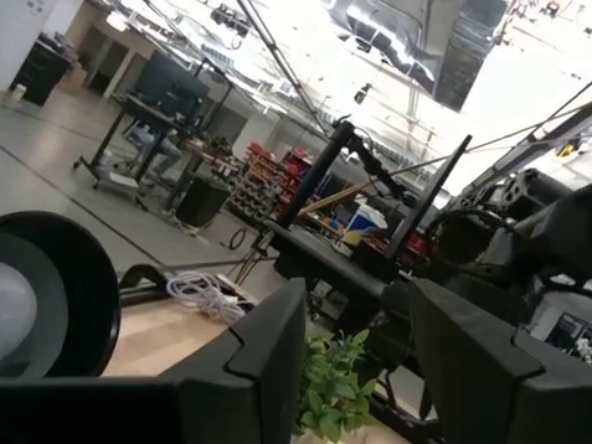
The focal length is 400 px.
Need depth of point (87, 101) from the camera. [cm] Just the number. 485
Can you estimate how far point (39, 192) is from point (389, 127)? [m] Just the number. 3.49
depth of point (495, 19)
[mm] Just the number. 2540
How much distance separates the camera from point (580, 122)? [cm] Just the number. 223
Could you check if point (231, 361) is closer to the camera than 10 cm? Yes
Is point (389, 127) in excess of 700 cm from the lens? No
